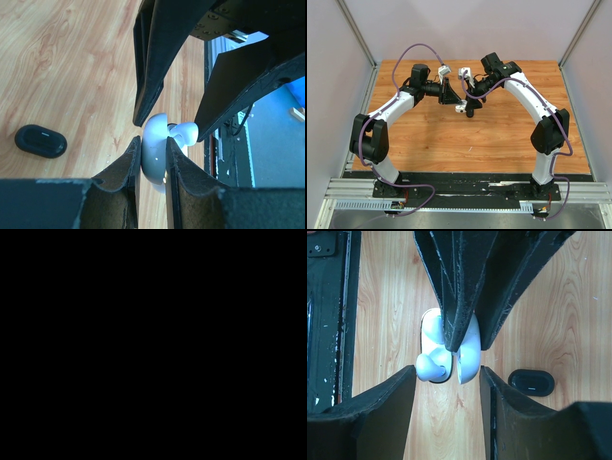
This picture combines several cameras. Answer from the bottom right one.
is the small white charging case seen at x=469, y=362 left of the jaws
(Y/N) N.
